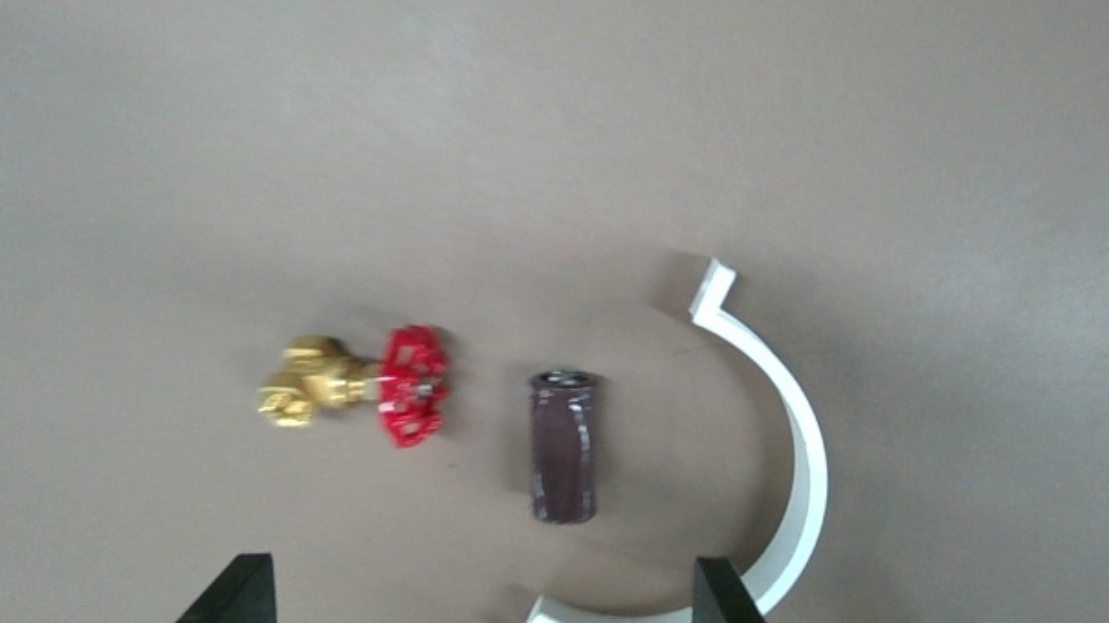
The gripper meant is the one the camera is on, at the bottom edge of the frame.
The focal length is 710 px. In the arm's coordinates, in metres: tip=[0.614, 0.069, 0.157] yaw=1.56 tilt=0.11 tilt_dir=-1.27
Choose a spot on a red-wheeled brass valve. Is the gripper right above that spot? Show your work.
Red-wheeled brass valve: at (321, 374)
Going straight down, the gripper lands at: (538, 432)
Error right in the image ≈ -0.092 m
Error up in the image ≈ 0.026 m
Image right, in the arm's axes = (cos(yaw), sin(yaw)) = (cos(1.56), sin(1.56)) = (0.011, 1.000)
Image up, in the arm's axes = (-sin(yaw), cos(yaw)) = (-1.000, 0.011)
Move = error right × image right + error up × image up = -0.092 × (0.011, 1.000) + 0.026 × (-1.000, 0.011) = (-0.027, -0.092) m
Target = tip + move = (0.614, 0.069) + (-0.027, -0.092) = (0.587, -0.023) m
Length of the move = √((-0.027)² + (-0.092)²) = 0.096 m
Lined up (within 0.02 m)? 0.096 ≥ 0.02, so no
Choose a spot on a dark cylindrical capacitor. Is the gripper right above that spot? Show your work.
Dark cylindrical capacitor: at (561, 393)
Going straight down, the gripper lands at: (538, 432)
Error right in the image ≈ 0.010 m
Error up in the image ≈ 0.017 m
Image right, in the arm's axes = (cos(yaw), sin(yaw)) = (cos(1.56), sin(1.56)) = (0.011, 1.000)
Image up, in the arm's axes = (-sin(yaw), cos(yaw)) = (-1.000, 0.011)
Move = error right × image right + error up × image up = 0.010 × (0.011, 1.000) + 0.017 × (-1.000, 0.011) = (-0.017, 0.010) m
Target = tip + move = (0.614, 0.069) + (-0.017, 0.010) = (0.597, 0.079) m
Length of the move = √((-0.017)² + 0.010²) = 0.01972 m
Lined up (within 0.02 m)? 0.01972 < 0.02, so yes
